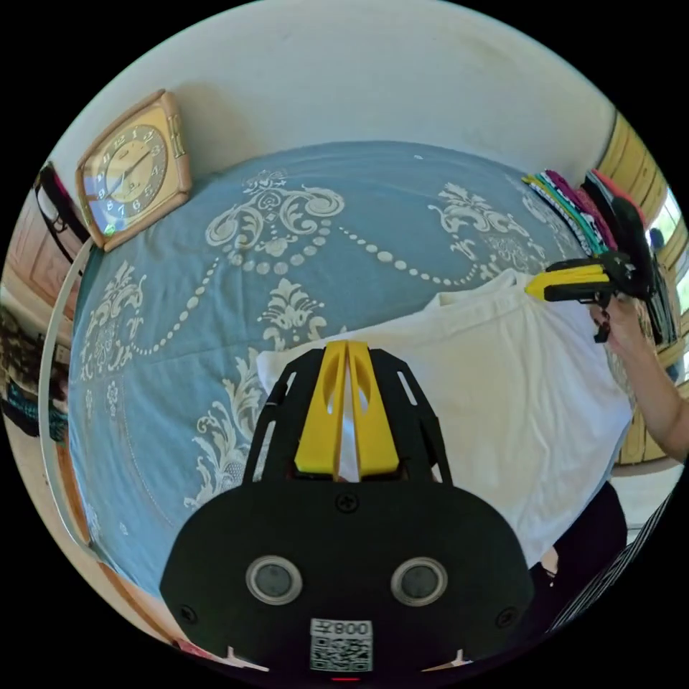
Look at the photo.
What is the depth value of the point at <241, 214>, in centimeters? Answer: 29.5
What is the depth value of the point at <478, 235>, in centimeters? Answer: 28.7
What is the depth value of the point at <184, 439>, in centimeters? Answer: 17.9
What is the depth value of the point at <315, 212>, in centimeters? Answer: 28.9
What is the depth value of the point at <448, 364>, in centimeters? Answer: 19.7
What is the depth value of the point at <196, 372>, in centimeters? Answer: 20.5
